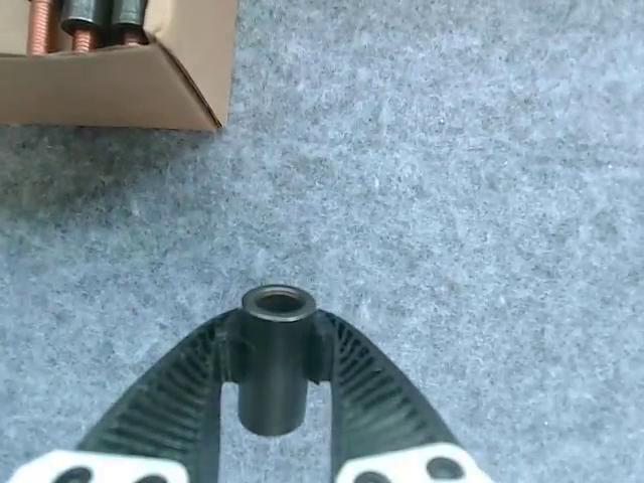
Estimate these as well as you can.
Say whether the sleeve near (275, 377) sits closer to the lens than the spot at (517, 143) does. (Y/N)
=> Y
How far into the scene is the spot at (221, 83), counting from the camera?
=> 171mm
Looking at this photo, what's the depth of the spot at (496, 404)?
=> 164mm
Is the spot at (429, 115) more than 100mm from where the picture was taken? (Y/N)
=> Y
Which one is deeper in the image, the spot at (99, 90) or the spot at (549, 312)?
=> the spot at (549, 312)
